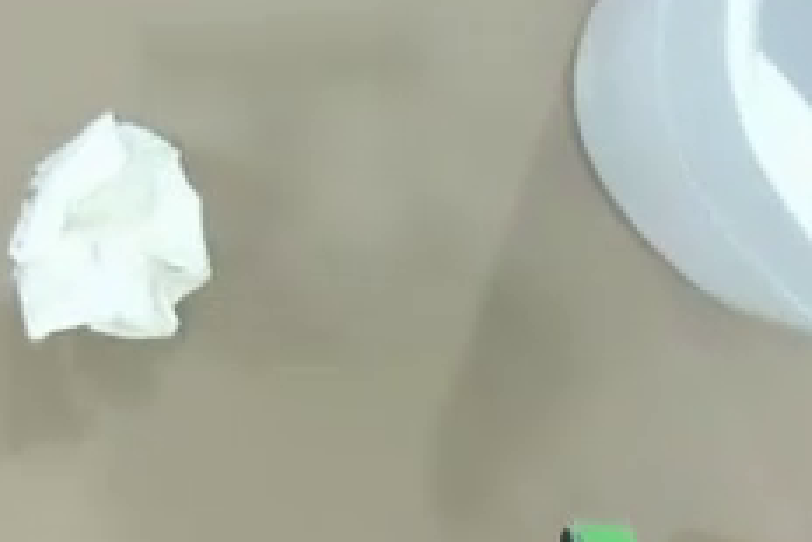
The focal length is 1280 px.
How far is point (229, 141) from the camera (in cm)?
37.5
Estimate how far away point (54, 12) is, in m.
0.371
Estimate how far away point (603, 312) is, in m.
0.380
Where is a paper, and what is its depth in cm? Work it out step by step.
Position in the image: (110, 239)
Edge pixels: (106, 116), (112, 333)
Span in the image = sqrt((112 - 106)^2 + (333 - 116)^2) = 217 px
Physical span ≈ 6.1 cm
Distance = focal length * physical span / span in the image = 1280 * 6.1 / 217 = 36.0 cm
